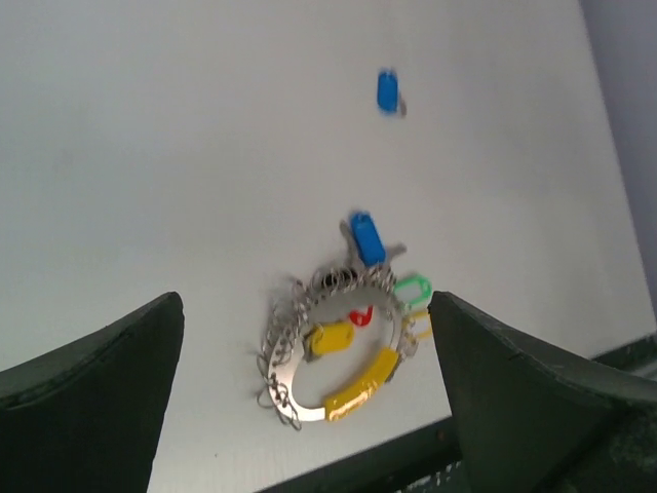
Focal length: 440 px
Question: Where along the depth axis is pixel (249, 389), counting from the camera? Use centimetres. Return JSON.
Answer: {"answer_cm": 30.3}

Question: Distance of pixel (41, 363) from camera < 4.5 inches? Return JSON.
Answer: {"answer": true}

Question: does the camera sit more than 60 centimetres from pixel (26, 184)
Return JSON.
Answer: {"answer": false}

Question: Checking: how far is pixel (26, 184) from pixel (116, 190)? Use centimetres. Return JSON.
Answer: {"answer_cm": 4.9}

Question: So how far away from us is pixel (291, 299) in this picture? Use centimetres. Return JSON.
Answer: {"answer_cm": 33.6}

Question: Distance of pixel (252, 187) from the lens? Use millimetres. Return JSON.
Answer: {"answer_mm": 333}

